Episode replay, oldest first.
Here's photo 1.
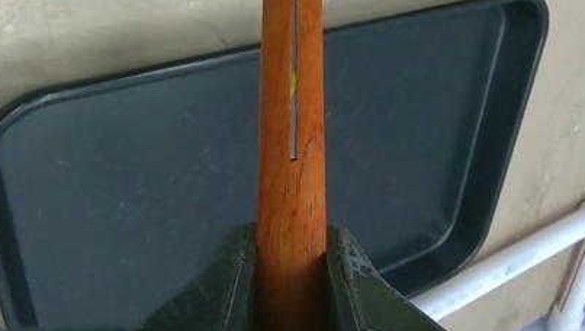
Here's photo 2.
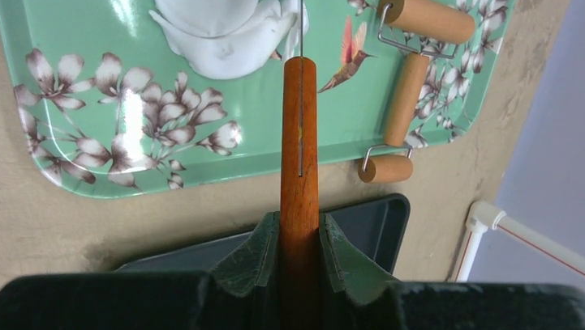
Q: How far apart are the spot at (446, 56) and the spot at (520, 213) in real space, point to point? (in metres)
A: Around 0.388 m
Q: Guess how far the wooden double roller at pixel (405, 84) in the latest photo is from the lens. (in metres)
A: Around 0.334 m
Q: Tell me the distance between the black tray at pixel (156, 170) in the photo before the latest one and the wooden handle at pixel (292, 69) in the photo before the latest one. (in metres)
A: Around 0.203 m
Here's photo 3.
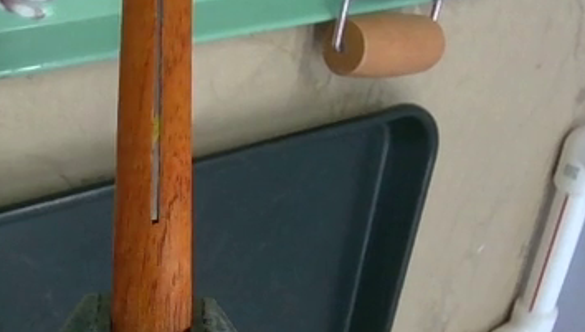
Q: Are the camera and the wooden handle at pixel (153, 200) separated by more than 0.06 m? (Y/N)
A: Y
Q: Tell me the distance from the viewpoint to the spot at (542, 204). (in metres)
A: Around 0.608 m
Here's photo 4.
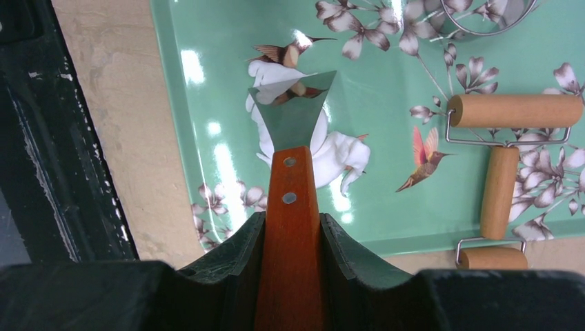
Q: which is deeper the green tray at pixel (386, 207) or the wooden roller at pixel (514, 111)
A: The green tray
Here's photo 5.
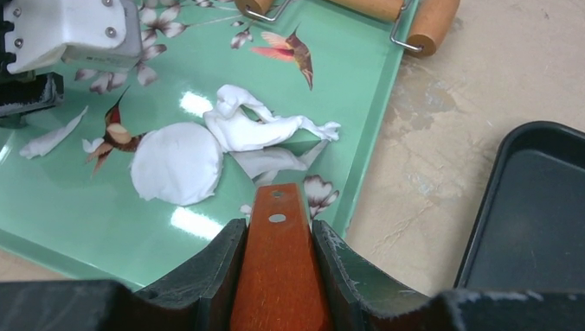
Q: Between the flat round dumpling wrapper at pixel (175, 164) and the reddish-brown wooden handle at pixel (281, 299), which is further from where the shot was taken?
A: The flat round dumpling wrapper
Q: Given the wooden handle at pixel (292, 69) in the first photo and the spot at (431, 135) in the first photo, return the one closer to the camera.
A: The wooden handle at pixel (292, 69) in the first photo
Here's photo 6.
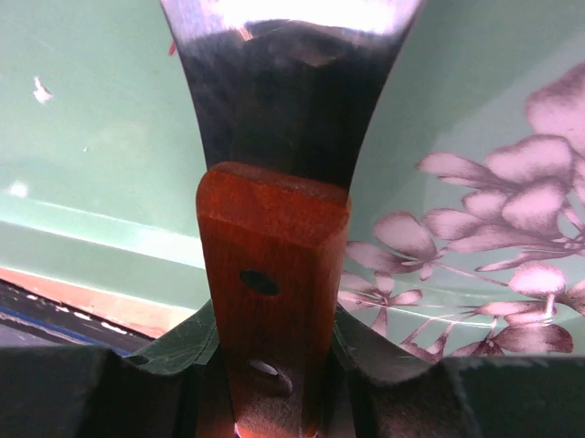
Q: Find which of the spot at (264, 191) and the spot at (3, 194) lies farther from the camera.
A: The spot at (3, 194)
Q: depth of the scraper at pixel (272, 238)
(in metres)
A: Around 0.068 m
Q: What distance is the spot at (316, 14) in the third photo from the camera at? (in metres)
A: Around 0.331 m
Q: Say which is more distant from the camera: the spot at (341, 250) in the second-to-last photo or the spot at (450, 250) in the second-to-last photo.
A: The spot at (450, 250) in the second-to-last photo
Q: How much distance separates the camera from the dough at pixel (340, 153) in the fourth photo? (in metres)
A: Around 0.281 m
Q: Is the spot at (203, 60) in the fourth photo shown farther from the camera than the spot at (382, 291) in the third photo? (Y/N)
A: N
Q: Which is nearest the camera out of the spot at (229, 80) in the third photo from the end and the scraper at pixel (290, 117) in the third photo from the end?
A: The scraper at pixel (290, 117) in the third photo from the end
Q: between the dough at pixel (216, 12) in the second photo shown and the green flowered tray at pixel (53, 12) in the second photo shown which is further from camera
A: The dough
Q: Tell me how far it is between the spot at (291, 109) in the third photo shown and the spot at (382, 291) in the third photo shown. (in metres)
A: Around 0.162 m
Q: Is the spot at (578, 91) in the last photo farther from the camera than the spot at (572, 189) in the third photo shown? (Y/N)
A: N
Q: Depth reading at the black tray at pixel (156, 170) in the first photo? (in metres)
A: Around 0.317 m
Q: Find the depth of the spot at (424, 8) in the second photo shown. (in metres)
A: Around 0.296 m
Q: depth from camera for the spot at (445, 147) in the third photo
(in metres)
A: Around 0.480 m
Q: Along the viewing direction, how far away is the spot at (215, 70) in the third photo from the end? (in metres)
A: Around 0.285 m
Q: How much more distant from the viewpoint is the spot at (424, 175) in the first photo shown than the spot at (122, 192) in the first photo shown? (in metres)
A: Around 0.136 m
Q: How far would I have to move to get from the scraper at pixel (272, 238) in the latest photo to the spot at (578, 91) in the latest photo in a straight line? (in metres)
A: Around 0.057 m
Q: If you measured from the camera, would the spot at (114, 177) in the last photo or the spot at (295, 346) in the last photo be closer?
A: The spot at (295, 346) in the last photo
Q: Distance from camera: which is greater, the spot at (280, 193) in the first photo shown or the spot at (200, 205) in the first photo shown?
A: The spot at (200, 205) in the first photo shown
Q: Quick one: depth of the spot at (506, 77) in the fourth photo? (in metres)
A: Around 0.283 m
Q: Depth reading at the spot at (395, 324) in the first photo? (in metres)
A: Around 0.088 m
